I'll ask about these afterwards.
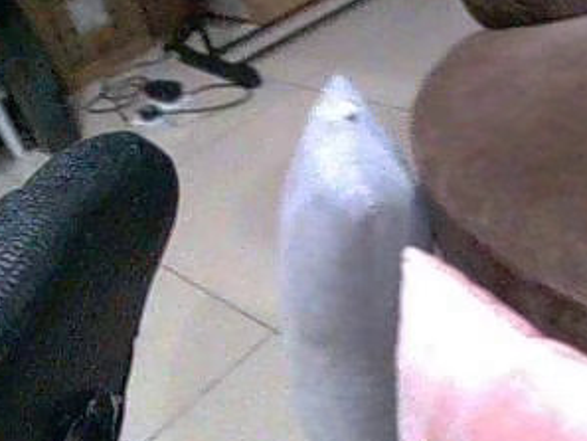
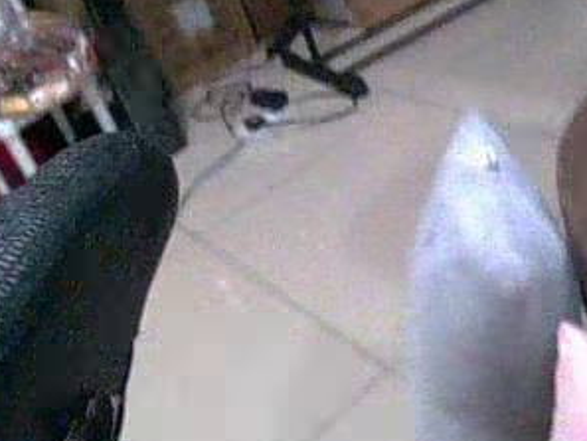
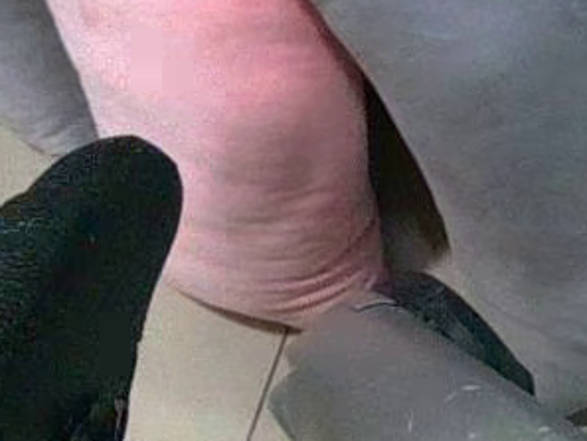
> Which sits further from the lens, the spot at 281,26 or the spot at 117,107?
spot at 117,107
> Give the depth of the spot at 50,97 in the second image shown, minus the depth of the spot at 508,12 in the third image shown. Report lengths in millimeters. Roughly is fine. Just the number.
1361
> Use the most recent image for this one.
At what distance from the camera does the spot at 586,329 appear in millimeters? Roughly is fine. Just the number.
474
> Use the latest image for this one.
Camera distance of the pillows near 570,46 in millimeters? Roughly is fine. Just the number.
342
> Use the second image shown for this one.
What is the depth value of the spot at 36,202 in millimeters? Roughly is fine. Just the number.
80
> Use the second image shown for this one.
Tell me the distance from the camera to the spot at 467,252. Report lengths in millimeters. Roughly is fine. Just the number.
661
